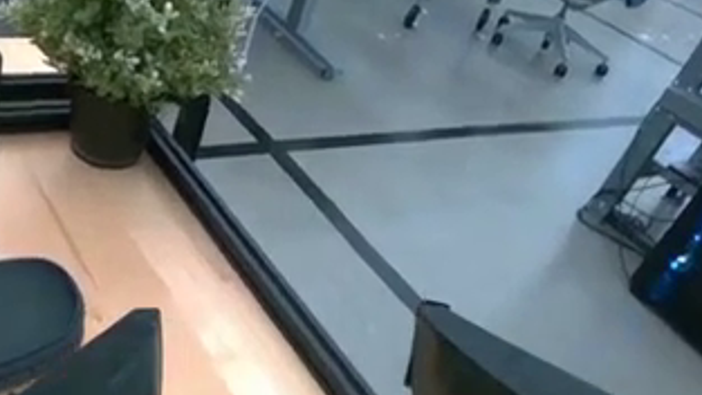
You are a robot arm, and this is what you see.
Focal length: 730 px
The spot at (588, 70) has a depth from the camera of 425 centimetres.
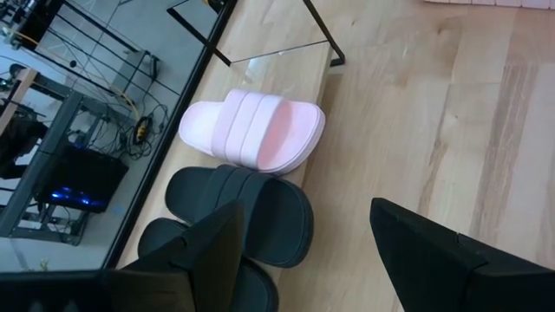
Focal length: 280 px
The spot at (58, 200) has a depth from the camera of 208 centimetres.
